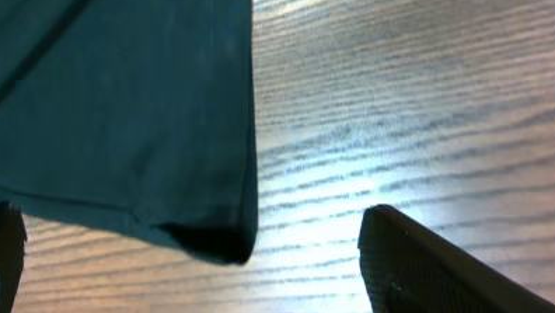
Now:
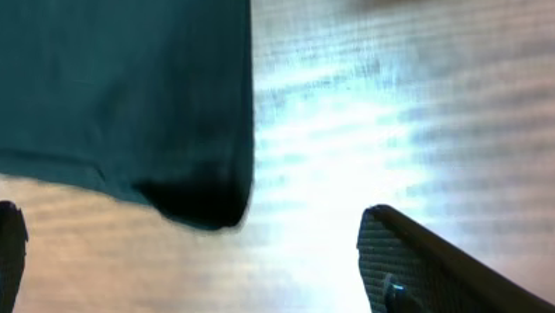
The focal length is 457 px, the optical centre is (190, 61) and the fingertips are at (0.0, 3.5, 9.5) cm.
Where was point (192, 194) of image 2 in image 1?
[208, 232]
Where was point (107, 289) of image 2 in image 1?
out of view
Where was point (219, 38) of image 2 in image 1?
[229, 109]
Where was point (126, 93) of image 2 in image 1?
[157, 152]
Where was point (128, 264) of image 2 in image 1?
[151, 306]
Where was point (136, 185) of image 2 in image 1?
[163, 226]
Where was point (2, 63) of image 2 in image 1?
[61, 127]
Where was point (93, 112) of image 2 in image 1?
[129, 168]
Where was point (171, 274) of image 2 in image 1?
[188, 312]
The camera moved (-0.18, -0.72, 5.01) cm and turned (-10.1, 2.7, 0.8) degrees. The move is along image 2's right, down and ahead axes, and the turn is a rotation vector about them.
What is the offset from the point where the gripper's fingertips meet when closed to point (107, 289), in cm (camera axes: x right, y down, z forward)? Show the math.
Match in image 1: out of view, so can't triangulate
Depth by eye ~ 22.4 cm
Right of the camera = (x - centre x) * depth / focal length = (107 - 190) * 22.4 / 457 = -4.1 cm
Down from the camera = (y - centre y) * depth / focal length = (289 - 61) * 22.4 / 457 = 11.2 cm
From the fingertips = (right, down, depth) - fingertips = (-4.1, 11.2, 22.4) - (0.0, 3.5, 9.5) = (-4.1, 7.7, 12.9) cm
Between the fingers? no
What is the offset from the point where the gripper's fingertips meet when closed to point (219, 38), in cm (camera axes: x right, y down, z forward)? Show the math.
Match in image 1: (229, 109)
Lens distortion: small
Corrected for the turn = (229, 109) rotated by (10.1, -2.7, -0.8) degrees = (207, 28)
Disparity in x = 207 - 219 = -12 px
Pixels from centre = 207 - 190 = 17 px
Depth = (focal length * move right - pixels from centre * move ahead) / disparity = (457 * (-0.18) - 17 * 5.01) / (-12) = (-82.26 - 85.17) / (-12) = -167.43 / (-12) = 14.0 cm
Right of the camera = (x - centre x) * depth / focal length = (219 - 190) * 14.0 / 457 = 0.9 cm
Down from the camera = (y - centre y) * depth / focal length = (38 - 61) * 14.0 / 457 = -0.7 cm
From the fingertips = (right, down, depth) - fingertips = (0.9, -0.7, 14.0) - (0.0, 3.5, 9.5) = (0.9, -4.2, 4.5) cm
Between the fingers? no
